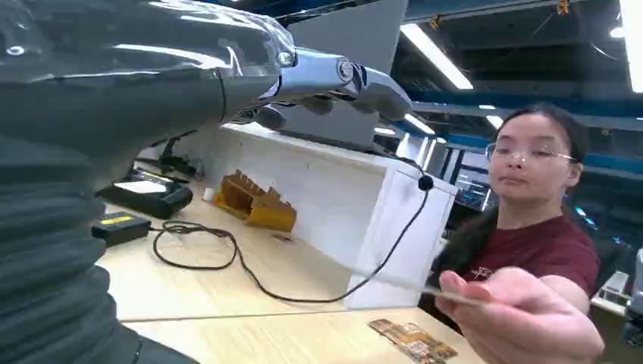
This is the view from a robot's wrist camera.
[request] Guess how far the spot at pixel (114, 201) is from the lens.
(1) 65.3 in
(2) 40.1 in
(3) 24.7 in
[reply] (3) 24.7 in
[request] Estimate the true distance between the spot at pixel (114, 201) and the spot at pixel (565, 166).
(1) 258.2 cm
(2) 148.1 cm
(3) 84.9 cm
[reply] (3) 84.9 cm
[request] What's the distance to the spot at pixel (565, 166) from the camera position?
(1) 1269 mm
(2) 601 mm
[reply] (2) 601 mm
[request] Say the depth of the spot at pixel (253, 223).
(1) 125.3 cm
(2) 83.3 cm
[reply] (2) 83.3 cm
